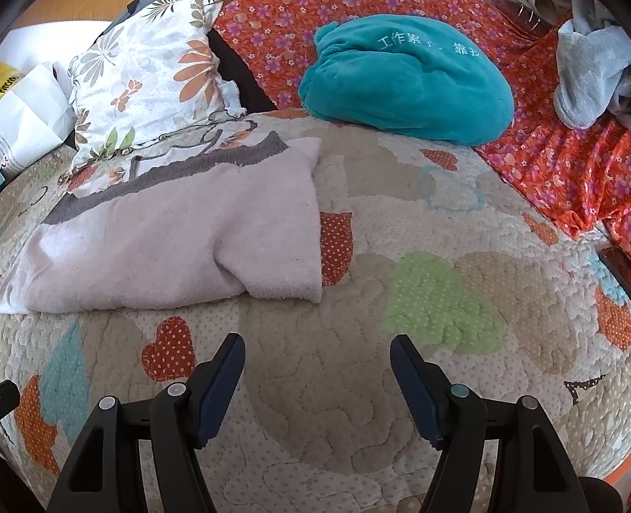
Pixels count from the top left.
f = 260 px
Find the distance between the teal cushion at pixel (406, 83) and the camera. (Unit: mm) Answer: 299 mm
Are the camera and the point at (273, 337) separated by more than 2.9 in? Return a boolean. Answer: True
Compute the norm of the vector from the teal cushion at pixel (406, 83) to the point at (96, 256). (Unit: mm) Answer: 423 mm
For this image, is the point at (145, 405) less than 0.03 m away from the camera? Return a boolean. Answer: False
